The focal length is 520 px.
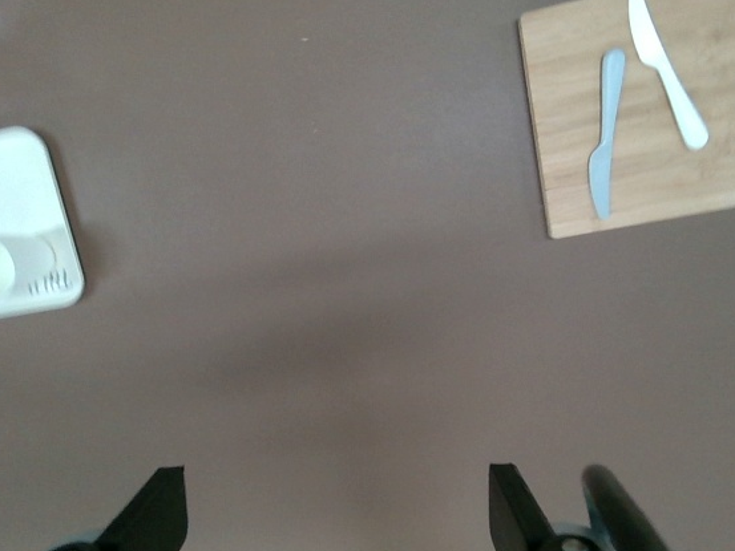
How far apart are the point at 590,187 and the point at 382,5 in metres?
0.301

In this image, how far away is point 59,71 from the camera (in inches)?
24.08

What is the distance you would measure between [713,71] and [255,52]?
48.7 cm

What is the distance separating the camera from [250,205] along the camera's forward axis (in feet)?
2.022

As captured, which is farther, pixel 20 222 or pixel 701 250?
pixel 20 222

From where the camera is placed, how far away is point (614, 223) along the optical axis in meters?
0.561

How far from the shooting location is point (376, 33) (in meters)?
0.566

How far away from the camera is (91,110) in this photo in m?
0.617

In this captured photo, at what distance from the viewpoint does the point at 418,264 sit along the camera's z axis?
1.992 ft

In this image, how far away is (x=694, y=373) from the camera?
59.5 centimetres

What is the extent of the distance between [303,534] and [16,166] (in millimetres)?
600

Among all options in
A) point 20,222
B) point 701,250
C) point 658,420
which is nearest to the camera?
point 701,250

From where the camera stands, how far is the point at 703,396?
59.8cm

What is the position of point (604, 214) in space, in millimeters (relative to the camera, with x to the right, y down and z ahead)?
(259, -67, 560)

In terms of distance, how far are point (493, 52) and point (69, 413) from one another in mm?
707

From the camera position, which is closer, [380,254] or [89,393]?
[380,254]

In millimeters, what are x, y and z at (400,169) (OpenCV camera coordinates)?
(38, -121, 590)

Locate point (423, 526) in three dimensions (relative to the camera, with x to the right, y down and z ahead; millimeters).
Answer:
(74, 332, 669)

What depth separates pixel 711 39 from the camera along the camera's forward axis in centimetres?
52.3

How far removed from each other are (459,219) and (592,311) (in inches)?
7.44

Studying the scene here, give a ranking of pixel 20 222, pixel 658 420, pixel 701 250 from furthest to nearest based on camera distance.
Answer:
1. pixel 20 222
2. pixel 658 420
3. pixel 701 250

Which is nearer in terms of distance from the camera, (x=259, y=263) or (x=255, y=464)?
(x=259, y=263)

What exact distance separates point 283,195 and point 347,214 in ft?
0.258
